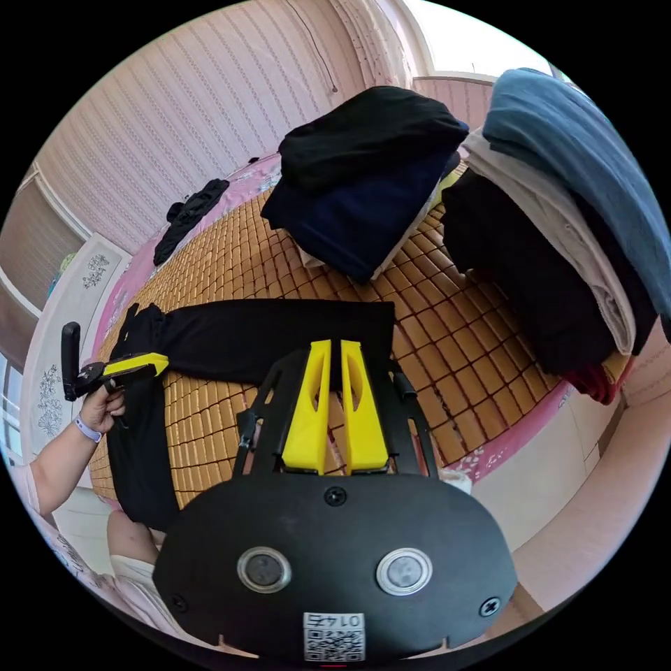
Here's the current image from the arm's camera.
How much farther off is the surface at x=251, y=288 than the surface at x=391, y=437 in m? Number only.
0.254
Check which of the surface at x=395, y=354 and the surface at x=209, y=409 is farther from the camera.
surface at x=209, y=409
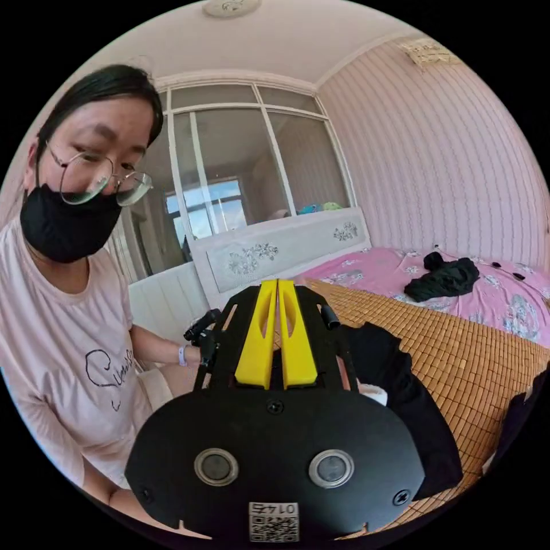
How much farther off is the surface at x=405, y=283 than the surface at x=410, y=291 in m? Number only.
0.120
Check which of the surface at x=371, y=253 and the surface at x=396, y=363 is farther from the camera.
surface at x=371, y=253
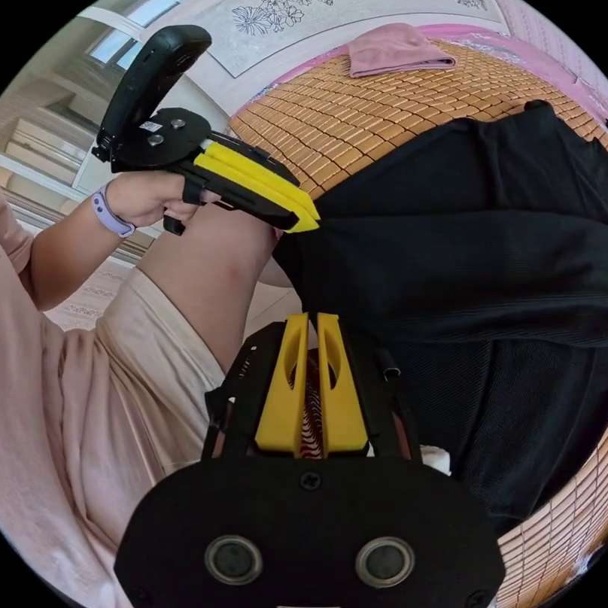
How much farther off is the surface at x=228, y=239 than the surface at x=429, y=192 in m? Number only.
0.101
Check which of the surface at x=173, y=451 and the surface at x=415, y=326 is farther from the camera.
surface at x=173, y=451
